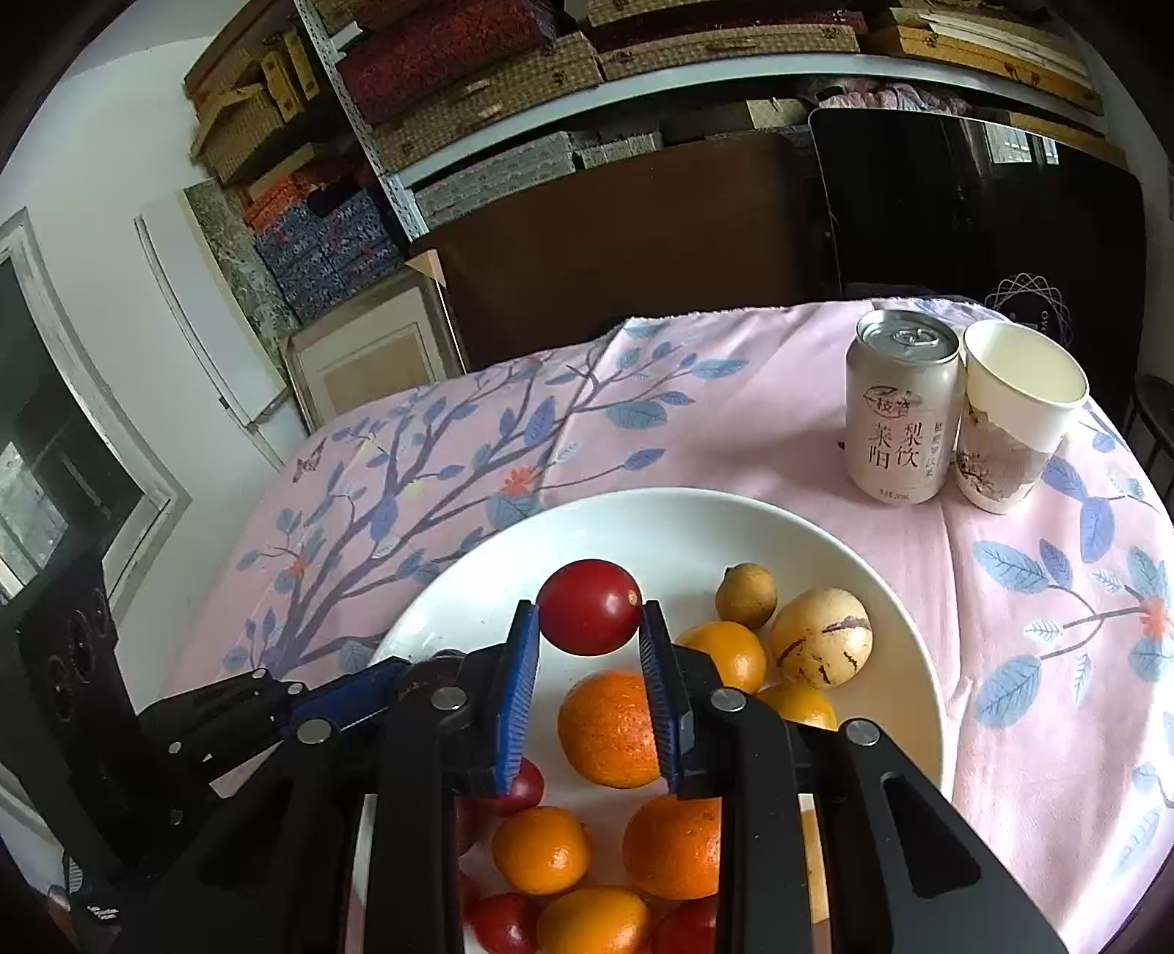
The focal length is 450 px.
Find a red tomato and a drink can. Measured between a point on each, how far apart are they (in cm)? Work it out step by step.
Red tomato: at (589, 606), depth ≈ 11.8 cm
Drink can: at (903, 406), depth ≈ 16.5 cm
Gap across the image ≈ 15.8 cm
Depth gap = 16.5 - 11.8 = 4.7 cm
Distance = √(gap across the image² + depth gap²) = √(15.8² + 4.7²) = 16.5 cm
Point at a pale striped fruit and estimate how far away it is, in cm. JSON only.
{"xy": [822, 638], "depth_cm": 14.1}
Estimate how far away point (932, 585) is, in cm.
16.9
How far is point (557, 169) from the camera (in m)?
0.801
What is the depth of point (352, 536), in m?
0.351
